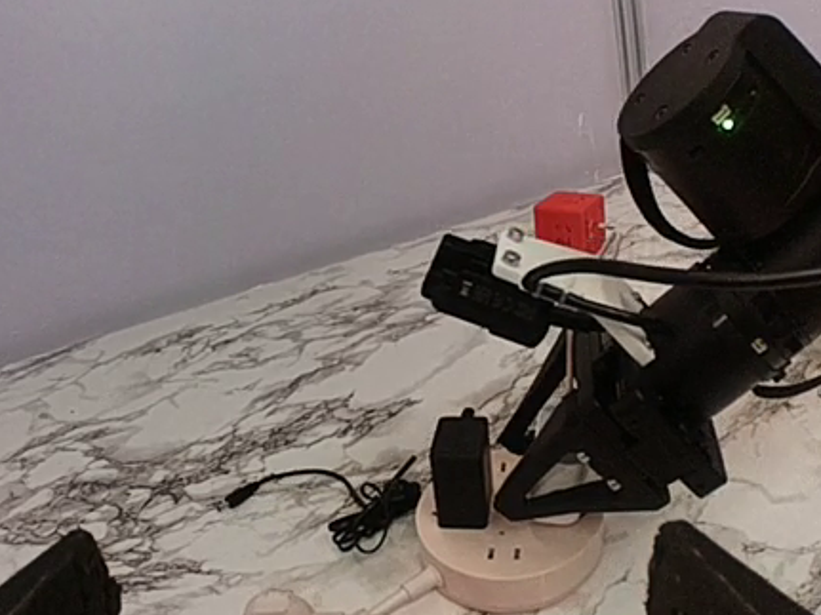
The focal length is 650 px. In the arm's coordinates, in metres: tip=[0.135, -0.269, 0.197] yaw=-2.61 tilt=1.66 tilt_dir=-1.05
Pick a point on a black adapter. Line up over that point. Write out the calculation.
Black adapter: pixel (460, 444)
Going straight down, the gripper lands: below the picture
Gap right in the picture ≈ 0.023 m
Gap up in the picture ≈ 0.181 m
Picture right, in the arm's axes = (cos(yaw), sin(yaw)) = (cos(-2.61), sin(-2.61)) = (-0.862, -0.507)
Picture up, in the arm's axes = (-sin(yaw), cos(yaw)) = (0.507, -0.862)
Move = gap right · picture right + gap up · picture up = 0.023 · (-0.862, -0.507) + 0.181 · (0.507, -0.862) = (0.072, -0.168) m
Goal = tip + move = (0.135, -0.269) + (0.072, -0.168) = (0.207, -0.437) m
Distance to move = √(0.072² + (-0.168)²) = 0.183 m
Lined up to begin with (within 0.02 m)? 0.183 ≥ 0.02, so no
